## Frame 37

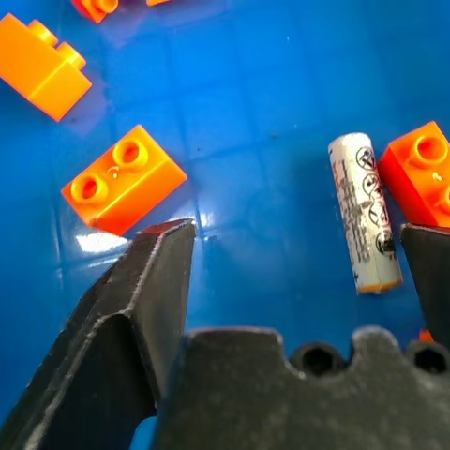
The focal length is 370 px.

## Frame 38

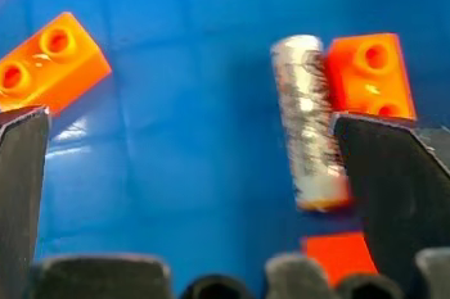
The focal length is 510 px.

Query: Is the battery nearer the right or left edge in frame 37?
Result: right
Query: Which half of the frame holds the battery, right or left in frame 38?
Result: right
